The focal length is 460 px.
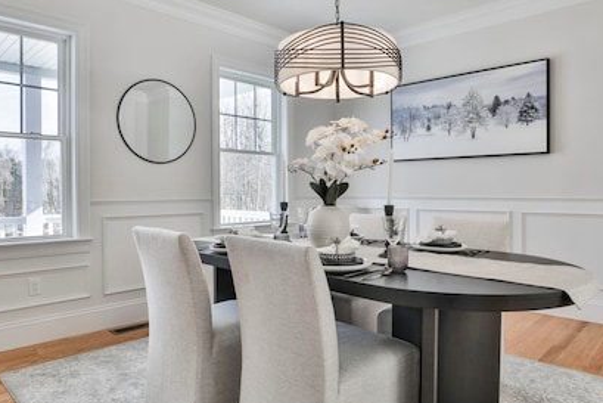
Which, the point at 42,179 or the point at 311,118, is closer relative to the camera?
the point at 42,179

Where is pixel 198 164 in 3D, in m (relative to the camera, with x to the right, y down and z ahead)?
(-0.91, -0.33, 4.13)

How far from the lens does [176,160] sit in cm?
397

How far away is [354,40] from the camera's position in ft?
7.27

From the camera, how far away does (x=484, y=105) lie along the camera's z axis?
4.11 m

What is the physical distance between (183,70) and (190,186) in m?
1.01

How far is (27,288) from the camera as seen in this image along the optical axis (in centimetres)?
321

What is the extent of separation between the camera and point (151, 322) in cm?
215

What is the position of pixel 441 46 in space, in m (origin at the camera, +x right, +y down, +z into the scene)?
(1.36, -1.50, 4.43)

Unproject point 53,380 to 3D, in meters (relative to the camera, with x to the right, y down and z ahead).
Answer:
(-1.36, 0.98, 2.59)

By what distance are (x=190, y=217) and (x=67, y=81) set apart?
142 centimetres

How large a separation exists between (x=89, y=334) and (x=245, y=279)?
237cm

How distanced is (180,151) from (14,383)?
6.82 feet

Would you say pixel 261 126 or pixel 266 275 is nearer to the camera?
pixel 266 275

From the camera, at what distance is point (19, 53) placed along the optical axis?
3.22m

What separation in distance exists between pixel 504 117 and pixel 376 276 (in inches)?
115

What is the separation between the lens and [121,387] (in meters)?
2.49

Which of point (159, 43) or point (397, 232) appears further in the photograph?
point (159, 43)

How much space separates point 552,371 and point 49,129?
365 cm

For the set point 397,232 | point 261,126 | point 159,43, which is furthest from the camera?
point 261,126

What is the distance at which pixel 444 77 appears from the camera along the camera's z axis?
4.37 meters

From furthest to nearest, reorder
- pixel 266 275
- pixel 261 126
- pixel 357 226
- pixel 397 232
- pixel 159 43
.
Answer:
pixel 261 126 → pixel 159 43 → pixel 357 226 → pixel 397 232 → pixel 266 275

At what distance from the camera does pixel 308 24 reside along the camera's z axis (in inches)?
178
